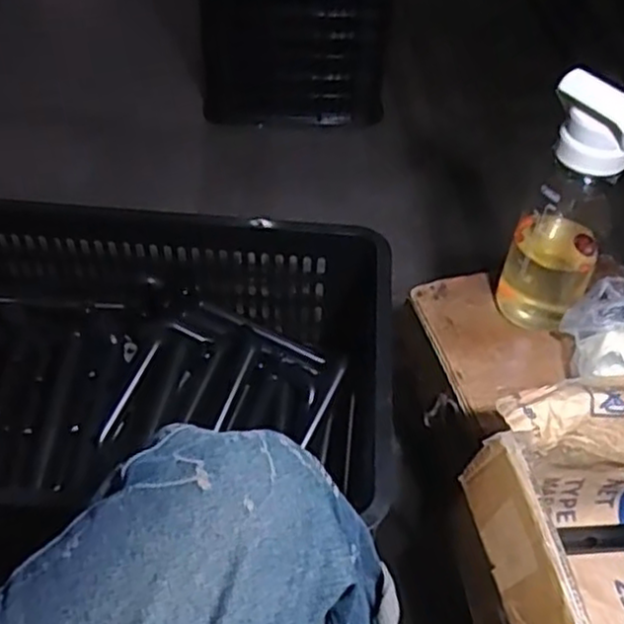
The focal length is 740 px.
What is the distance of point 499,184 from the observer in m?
1.336

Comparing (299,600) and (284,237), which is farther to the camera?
(284,237)

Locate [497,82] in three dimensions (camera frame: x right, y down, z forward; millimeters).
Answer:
(335, -416, 1335)

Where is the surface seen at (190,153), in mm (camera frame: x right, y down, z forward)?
(-247, -320, 1486)

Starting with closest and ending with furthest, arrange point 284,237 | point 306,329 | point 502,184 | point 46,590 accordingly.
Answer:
point 46,590 < point 284,237 < point 306,329 < point 502,184

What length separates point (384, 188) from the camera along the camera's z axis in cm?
136.4

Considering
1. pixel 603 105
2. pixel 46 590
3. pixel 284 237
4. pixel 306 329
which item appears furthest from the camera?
pixel 306 329

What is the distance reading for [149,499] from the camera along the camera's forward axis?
45.6 centimetres

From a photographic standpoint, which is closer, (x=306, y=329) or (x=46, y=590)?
(x=46, y=590)

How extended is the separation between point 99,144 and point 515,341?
3.328 ft

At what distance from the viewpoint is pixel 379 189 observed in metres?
1.366

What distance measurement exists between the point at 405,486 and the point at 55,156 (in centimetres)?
98.2

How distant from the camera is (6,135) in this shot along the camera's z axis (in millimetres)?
1483

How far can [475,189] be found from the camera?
134.0 centimetres

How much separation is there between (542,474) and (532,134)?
0.836 meters

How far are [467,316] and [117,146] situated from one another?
94.0 centimetres

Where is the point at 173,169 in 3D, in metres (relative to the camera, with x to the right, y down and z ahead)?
(-0.280, -0.288, 1.483)

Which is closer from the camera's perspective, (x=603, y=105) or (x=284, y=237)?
(x=603, y=105)

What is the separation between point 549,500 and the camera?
2.202 ft

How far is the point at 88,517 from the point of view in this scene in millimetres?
471

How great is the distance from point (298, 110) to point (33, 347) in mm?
816

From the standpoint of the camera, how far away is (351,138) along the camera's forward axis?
142.6 centimetres

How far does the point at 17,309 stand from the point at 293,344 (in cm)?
33.0
